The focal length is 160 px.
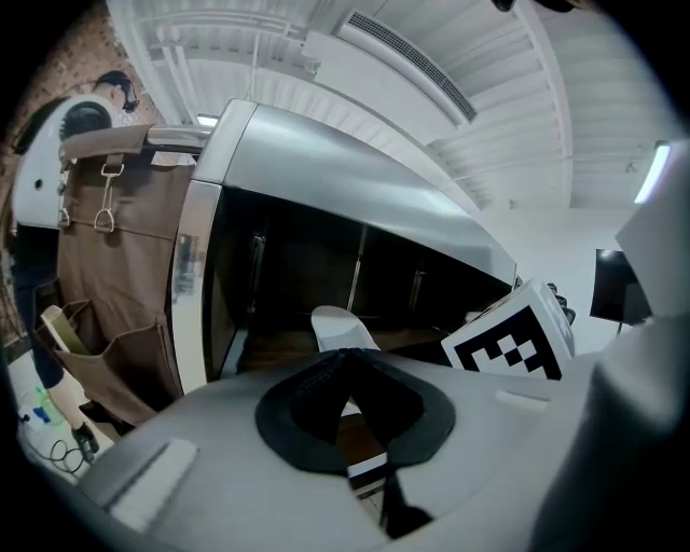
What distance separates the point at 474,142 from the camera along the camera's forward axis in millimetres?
1506

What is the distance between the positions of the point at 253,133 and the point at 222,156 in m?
0.030

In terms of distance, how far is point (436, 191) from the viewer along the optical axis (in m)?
0.169

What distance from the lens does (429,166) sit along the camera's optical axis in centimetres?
236.1

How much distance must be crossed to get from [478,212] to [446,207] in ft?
13.698

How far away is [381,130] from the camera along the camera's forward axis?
1.863 metres

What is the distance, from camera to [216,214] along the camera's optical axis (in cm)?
9.3

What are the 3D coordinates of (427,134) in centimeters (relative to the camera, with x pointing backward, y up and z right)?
(-138.8, 154.7, 90.8)

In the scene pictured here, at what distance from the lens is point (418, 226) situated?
0.166 metres

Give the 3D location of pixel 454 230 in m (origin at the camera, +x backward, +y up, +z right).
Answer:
(-0.195, 0.057, 0.147)

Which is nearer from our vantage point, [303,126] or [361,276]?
[303,126]

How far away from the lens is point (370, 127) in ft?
6.068

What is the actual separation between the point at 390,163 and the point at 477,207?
404.7 cm

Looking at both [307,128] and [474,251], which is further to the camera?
[474,251]

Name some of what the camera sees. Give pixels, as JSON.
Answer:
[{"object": "slipper", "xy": [341, 325]}]

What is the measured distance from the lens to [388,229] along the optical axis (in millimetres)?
150

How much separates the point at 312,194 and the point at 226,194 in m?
0.066

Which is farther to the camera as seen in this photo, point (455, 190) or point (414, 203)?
point (455, 190)
